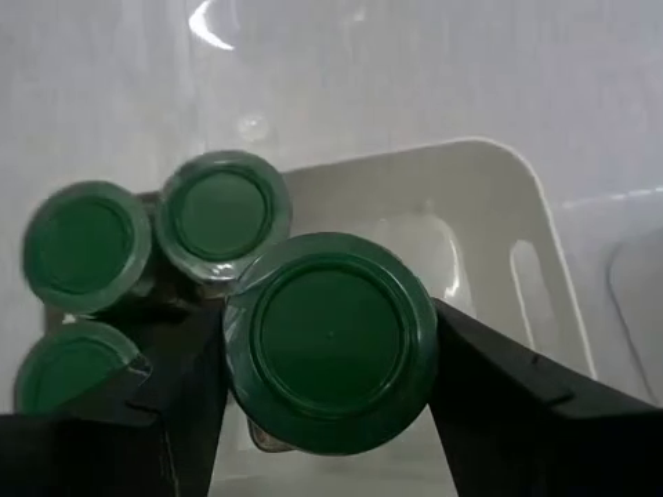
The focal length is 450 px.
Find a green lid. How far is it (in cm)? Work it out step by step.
Location: (329, 316)
Opposite edges: (330, 234), (330, 453)
Apparent size = 453 − 234 = 219 px
True size ≈ 4.1 cm
Depth = focal length × true size ÷ apparent size = 450 × 4.1 ÷ 219 = 8.4 cm
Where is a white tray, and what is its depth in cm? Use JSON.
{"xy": [444, 200], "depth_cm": 25.1}
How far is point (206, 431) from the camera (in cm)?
7.8
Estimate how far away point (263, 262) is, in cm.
8.9
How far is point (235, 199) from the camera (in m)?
0.144
